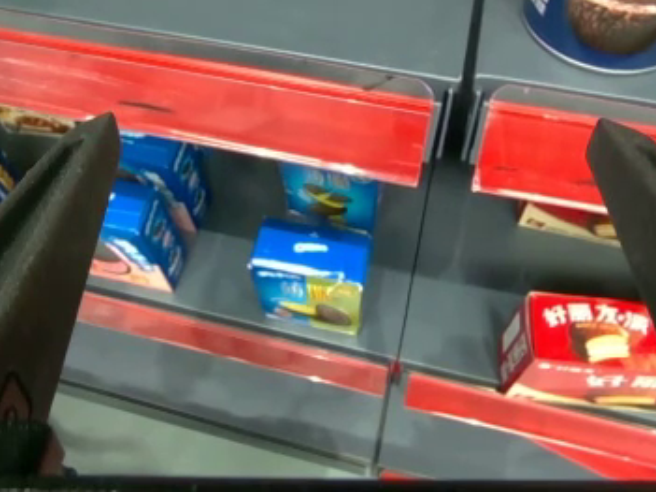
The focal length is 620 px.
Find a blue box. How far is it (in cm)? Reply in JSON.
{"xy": [311, 259], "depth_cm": 51.4}
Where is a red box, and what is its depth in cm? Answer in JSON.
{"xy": [582, 345], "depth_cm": 48.4}
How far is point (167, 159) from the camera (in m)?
0.564
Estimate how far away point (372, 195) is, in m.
0.583
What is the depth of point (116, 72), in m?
0.278
